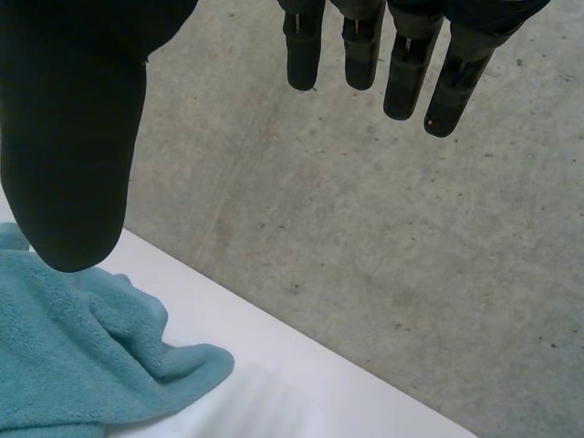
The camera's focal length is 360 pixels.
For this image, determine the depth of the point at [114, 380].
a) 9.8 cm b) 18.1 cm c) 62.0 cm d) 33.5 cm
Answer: d
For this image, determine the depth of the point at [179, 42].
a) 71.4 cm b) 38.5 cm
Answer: a
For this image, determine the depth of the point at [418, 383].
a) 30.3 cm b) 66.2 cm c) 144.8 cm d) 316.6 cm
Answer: b
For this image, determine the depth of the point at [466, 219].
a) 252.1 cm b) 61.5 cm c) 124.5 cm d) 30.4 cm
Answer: b
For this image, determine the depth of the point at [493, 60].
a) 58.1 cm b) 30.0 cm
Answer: a
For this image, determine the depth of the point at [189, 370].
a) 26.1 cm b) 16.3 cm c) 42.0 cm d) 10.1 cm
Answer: c
